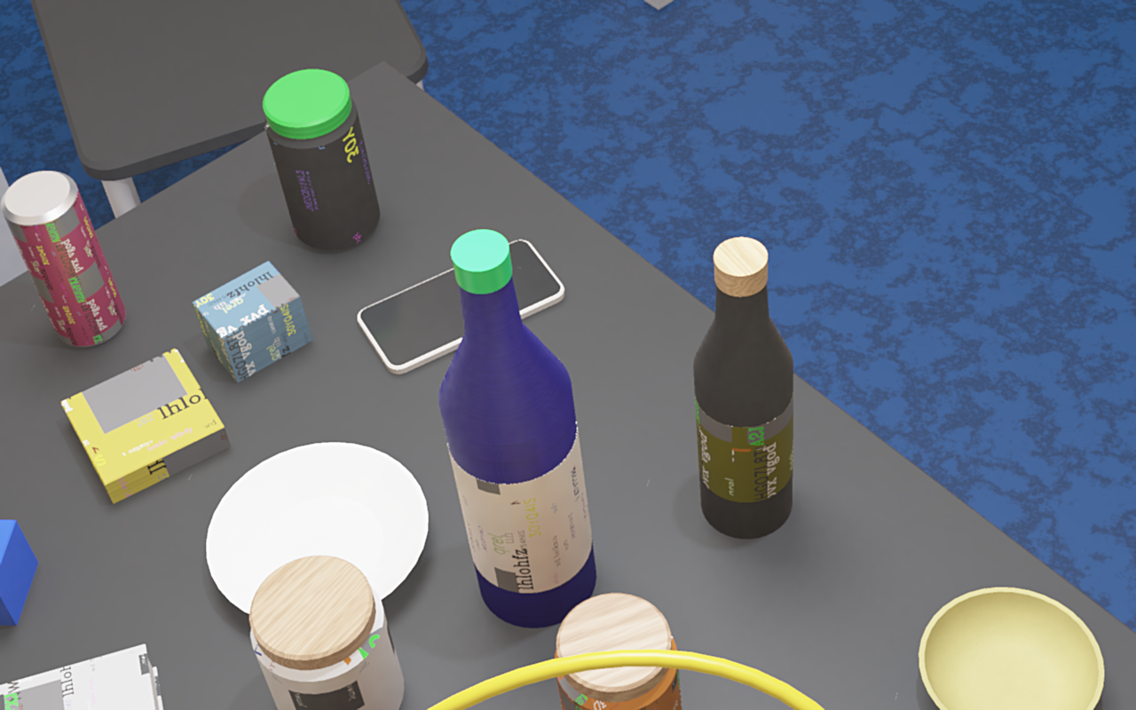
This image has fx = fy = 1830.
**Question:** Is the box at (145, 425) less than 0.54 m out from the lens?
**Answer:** nope

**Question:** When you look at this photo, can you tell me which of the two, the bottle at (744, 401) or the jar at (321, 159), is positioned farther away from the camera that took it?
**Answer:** Between the bottle at (744, 401) and the jar at (321, 159), the more distant from the lens is the jar.

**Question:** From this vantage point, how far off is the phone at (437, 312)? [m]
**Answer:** From where the picture was taken, the phone at (437, 312) is about 1.33 m away.

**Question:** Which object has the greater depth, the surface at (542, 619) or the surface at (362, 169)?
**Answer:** As for the surface at (542, 619) and the surface at (362, 169), the farther away is the surface at (362, 169).

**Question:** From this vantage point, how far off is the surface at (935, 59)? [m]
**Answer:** The camera is separated from the surface at (935, 59) by 2.86 m.

